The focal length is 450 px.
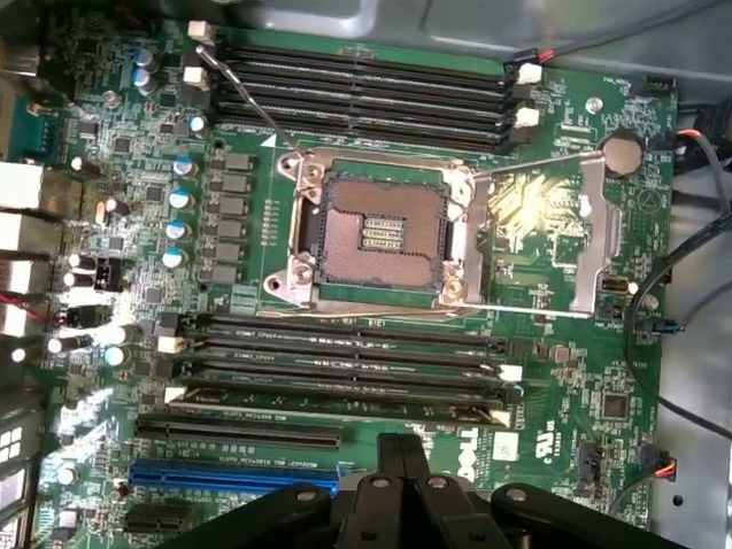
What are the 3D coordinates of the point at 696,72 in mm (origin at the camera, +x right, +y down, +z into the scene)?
(159, -97, 216)

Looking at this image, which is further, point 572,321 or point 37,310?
point 572,321

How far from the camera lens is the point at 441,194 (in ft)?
0.700

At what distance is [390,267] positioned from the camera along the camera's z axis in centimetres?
21.2

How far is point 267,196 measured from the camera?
0.211m

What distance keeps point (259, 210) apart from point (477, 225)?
101 mm

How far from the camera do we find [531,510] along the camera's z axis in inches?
3.68

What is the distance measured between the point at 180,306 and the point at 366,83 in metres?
0.135

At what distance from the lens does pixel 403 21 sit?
0.664ft

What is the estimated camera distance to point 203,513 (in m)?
0.203

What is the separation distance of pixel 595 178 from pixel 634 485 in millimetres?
150

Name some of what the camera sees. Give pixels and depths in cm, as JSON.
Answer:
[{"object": "open CPU socket", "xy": [383, 230], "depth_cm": 21.5}, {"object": "ram", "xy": [345, 395], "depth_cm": 20.6}, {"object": "coin cell battery", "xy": [623, 151], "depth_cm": 21.9}, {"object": "motherboard", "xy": [551, 424], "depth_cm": 21.6}]

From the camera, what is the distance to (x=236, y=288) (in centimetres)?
20.8

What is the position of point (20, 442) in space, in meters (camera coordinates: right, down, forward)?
(-0.145, 0.071, 0.186)

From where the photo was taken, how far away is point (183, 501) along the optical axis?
20.3 centimetres

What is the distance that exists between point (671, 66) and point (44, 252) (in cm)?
29.9
